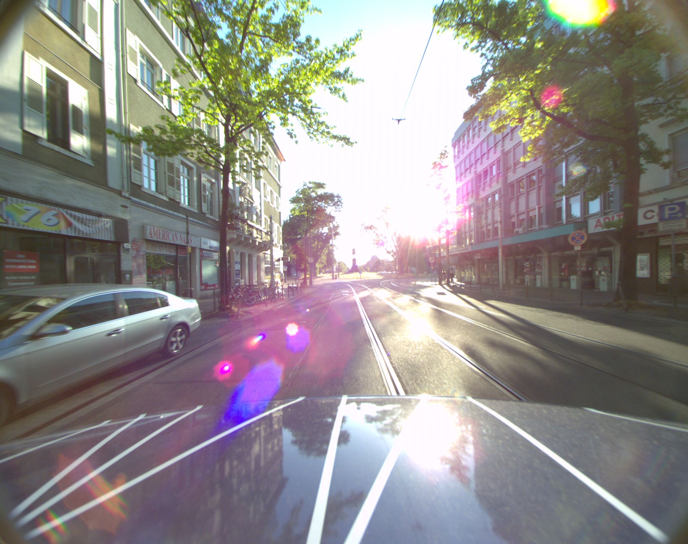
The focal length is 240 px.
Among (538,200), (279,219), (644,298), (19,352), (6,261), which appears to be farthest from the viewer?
(279,219)

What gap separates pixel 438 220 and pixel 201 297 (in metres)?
23.2

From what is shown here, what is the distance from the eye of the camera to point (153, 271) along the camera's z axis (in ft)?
37.1

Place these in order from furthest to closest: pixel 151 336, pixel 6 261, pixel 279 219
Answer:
pixel 279 219 > pixel 6 261 > pixel 151 336

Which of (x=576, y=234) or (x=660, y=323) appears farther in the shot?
(x=576, y=234)

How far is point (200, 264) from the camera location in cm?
1413

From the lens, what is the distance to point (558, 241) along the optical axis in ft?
56.7

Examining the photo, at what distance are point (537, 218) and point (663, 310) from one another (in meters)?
13.2

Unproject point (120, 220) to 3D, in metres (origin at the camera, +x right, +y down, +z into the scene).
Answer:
(-8.34, -2.02, 8.97)

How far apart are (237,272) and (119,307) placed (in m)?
15.6

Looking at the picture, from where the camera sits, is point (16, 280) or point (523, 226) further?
point (523, 226)

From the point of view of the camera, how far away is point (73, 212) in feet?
24.0

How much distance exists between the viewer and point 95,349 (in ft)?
10.9

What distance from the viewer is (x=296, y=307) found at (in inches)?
472

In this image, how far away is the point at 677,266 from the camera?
36.2ft

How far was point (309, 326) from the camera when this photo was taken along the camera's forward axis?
7680 mm

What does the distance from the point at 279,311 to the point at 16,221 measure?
7.93 m

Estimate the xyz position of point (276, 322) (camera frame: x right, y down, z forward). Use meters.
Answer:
(-2.44, 1.70, 8.59)

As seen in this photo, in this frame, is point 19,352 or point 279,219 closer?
point 19,352

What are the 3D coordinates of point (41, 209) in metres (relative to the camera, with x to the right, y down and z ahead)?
(-8.24, -1.76, 6.56)

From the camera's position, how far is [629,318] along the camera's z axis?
705 cm

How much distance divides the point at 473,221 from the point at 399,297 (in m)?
21.0

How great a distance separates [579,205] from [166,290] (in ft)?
86.2
